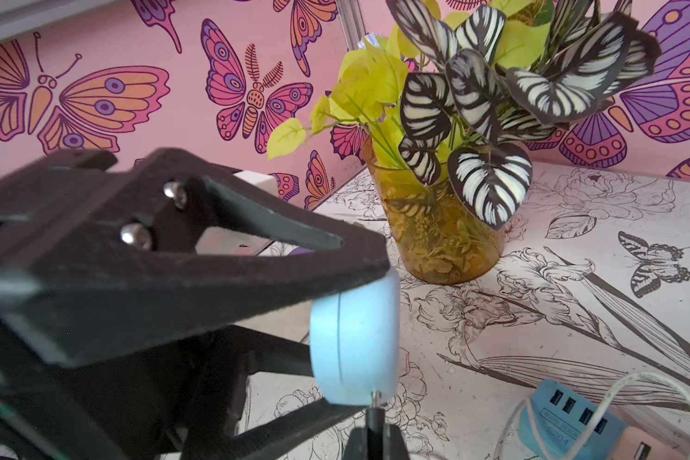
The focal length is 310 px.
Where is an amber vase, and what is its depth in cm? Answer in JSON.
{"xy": [451, 248], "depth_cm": 37.7}
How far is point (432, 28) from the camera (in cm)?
20.9
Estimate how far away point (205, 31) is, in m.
0.506
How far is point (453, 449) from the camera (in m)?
0.277
